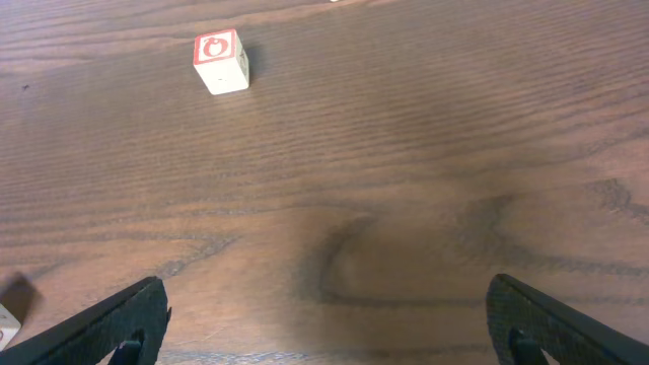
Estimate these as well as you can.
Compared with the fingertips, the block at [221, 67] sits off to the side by 2.8 inches left.
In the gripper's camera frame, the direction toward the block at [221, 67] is up.
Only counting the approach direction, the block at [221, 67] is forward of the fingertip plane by 6.5 inches.
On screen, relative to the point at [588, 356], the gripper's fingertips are higher.
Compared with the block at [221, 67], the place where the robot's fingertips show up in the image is lower.
